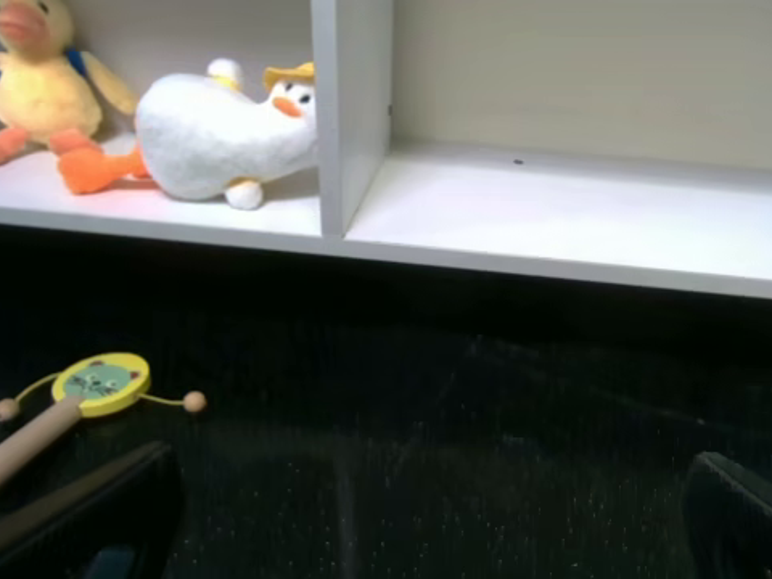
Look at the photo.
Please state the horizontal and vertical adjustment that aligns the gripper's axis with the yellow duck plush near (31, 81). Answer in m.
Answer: 0.295 left and 0.031 up
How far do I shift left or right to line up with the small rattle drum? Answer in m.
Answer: 0.204 left
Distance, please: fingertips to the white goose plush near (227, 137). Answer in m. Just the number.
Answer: 0.283
